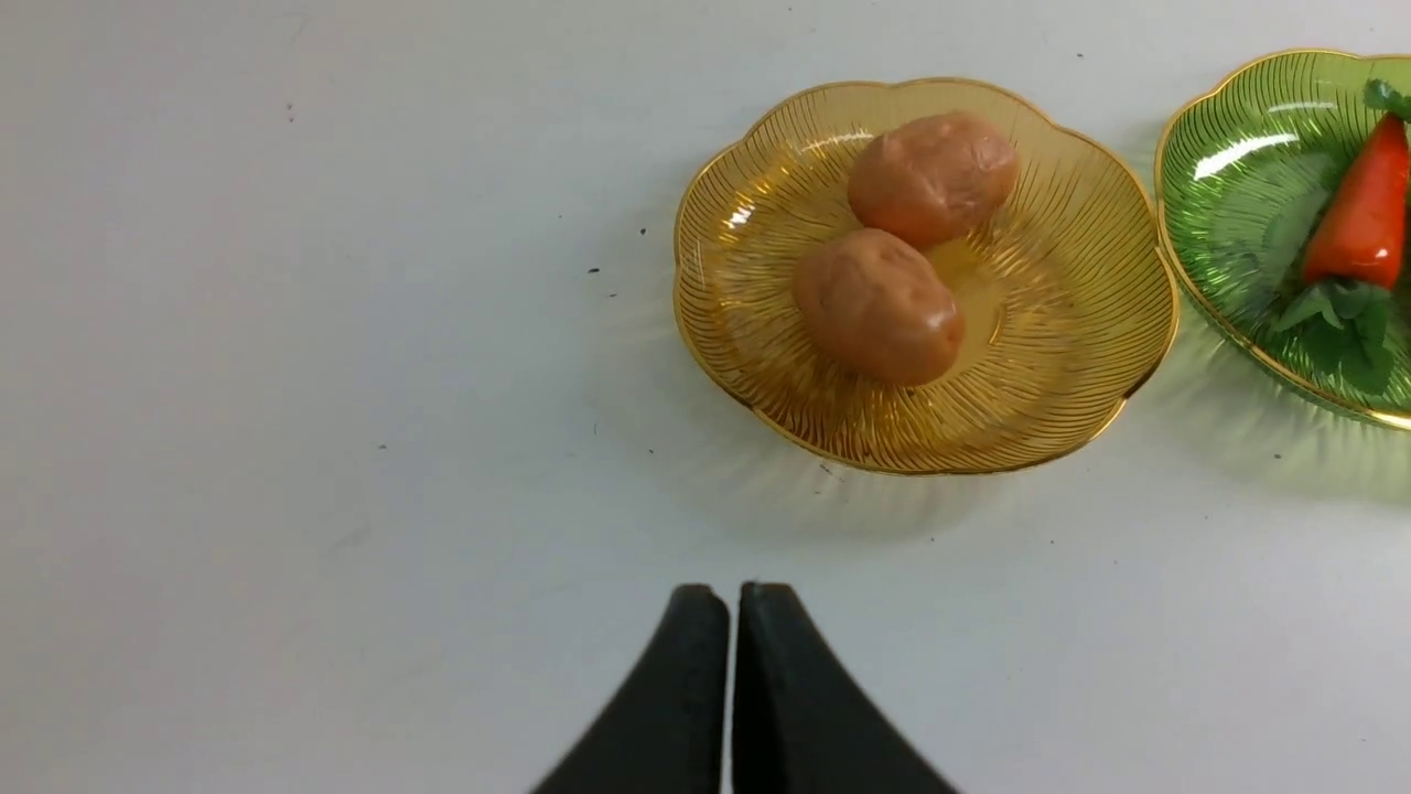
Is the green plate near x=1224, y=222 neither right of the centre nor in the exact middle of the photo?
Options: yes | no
no

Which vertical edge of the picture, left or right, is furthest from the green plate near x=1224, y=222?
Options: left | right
left

